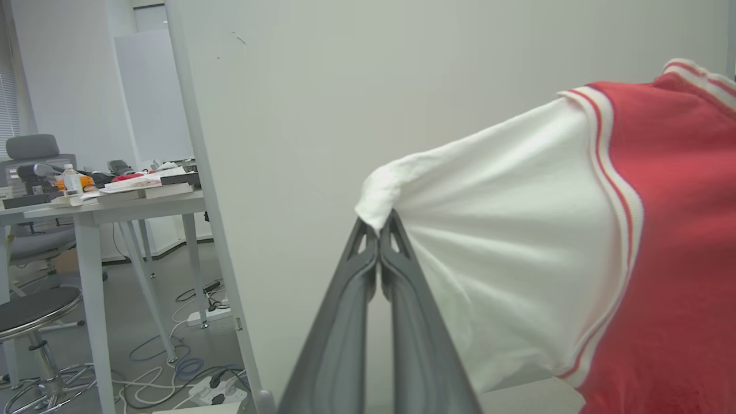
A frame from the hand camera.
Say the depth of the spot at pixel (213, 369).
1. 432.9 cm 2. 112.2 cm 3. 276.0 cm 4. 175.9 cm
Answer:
2
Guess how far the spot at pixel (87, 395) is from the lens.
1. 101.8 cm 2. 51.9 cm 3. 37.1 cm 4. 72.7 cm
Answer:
1
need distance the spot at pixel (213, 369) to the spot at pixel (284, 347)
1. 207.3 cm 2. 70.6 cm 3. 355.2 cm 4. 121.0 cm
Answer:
2
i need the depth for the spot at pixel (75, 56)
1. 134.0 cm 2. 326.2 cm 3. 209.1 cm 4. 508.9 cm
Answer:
3
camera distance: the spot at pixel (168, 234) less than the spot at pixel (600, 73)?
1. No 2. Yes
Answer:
1
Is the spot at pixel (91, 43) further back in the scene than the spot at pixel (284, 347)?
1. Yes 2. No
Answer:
1
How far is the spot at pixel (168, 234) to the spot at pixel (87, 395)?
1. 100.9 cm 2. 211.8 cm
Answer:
2
